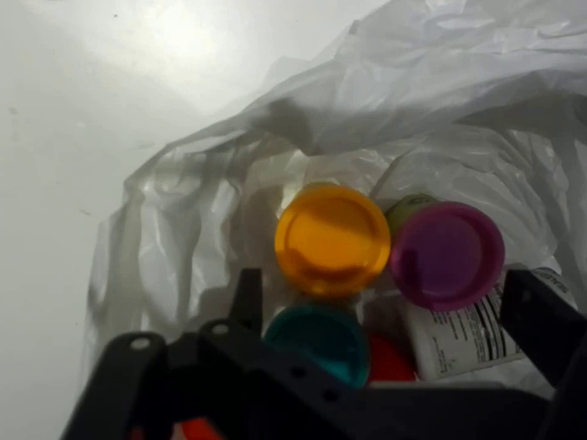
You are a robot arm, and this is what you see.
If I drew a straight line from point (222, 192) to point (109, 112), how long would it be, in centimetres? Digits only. 9.7
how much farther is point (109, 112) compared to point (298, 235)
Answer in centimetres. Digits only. 3.9
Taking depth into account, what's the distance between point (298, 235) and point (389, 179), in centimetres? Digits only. 7.4
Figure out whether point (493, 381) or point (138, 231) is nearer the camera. point (138, 231)
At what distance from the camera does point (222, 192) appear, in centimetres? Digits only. 17.9
